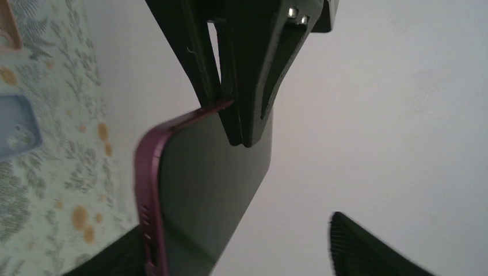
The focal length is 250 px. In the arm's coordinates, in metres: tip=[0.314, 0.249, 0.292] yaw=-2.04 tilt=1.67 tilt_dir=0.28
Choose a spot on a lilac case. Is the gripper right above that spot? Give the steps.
Lilac case: at (21, 138)
Spot straight below the gripper: (201, 235)
Offset right in the picture ≈ -0.147 m
Offset up in the picture ≈ 0.191 m
Picture right, in the arm's axes = (cos(yaw), sin(yaw)) = (cos(-2.04), sin(-2.04)) = (-0.452, -0.892)
Picture up, in the arm's axes = (-sin(yaw), cos(yaw)) = (0.892, -0.452)
Move = offset right × picture right + offset up × picture up = -0.147 × (-0.452, -0.892) + 0.191 × (0.892, -0.452) = (0.237, 0.045) m
Goal = tip + move = (0.314, 0.249) + (0.237, 0.045) = (0.551, 0.294) m
Distance to move = √(0.237² + 0.045²) = 0.241 m
Lined up (within 0.02 m)? 0.241 ≥ 0.02, so no
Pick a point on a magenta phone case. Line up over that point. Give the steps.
Magenta phone case: at (155, 140)
Spot straight below the gripper: (201, 235)
Offset right in the picture ≈ -0.028 m
Offset up in the picture ≈ -0.036 m, ignoring height (the point only appears above the landing spot because of the viewpoint)
Picture right, in the arm's axes = (cos(yaw), sin(yaw)) = (cos(-2.04), sin(-2.04)) = (-0.452, -0.892)
Picture up, in the arm's axes = (-sin(yaw), cos(yaw)) = (0.892, -0.452)
Move = offset right × picture right + offset up × picture up = -0.028 × (-0.452, -0.892) + (-0.036) × (0.892, -0.452) = (-0.019, 0.041) m
Goal = tip + move = (0.314, 0.249) + (-0.019, 0.041) = (0.295, 0.290) m
Distance to move = √((-0.019)² + 0.041²) = 0.045 m
Already lined up (within 0.02 m)? 0.045 ≥ 0.02, so no
